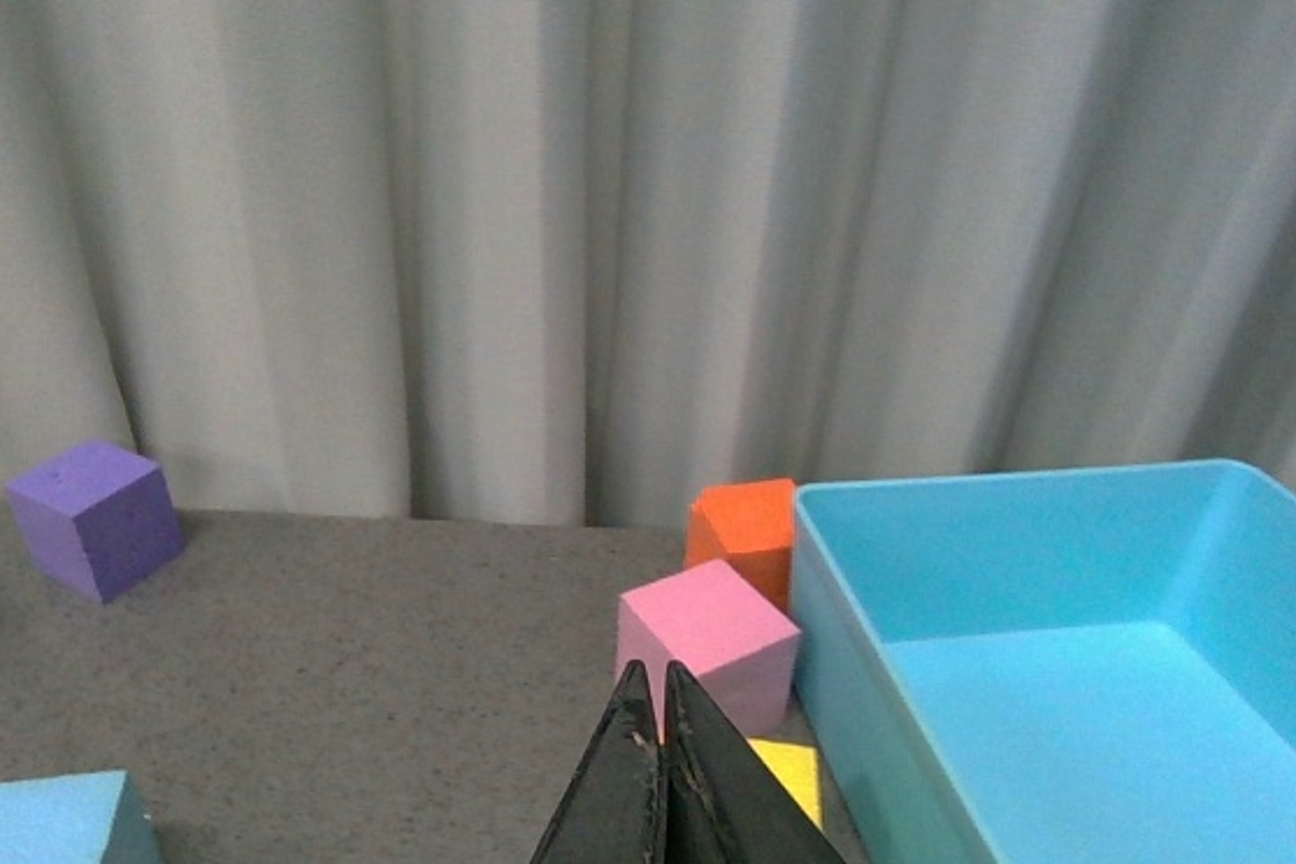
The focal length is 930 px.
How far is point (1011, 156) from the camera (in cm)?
46.1
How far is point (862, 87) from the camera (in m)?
0.51
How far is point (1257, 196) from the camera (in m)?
0.47
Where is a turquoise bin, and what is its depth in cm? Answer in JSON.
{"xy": [1048, 665], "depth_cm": 47.3}
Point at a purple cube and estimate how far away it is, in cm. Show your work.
Pixel: (94, 512)
Edges: (31, 554), (166, 486)
Size in pixels = sqrt((166 - 31)**2 + (554 - 486)**2) = 151 px
Physical size ~ 8.4 cm
Distance = focal length * physical size / size in pixels = 930 * 8.4 / 151 = 51.7 cm
